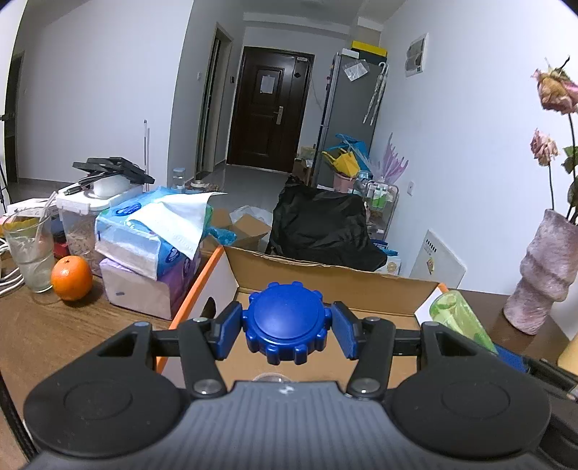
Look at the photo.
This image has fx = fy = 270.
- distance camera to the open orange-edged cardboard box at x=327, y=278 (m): 0.37
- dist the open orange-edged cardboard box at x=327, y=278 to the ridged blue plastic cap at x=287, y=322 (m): 0.24
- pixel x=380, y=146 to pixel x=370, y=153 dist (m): 0.30
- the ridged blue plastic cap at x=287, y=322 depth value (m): 0.14
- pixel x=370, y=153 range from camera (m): 2.68
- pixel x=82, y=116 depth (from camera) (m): 2.07
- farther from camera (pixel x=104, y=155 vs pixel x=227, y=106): pixel x=227, y=106
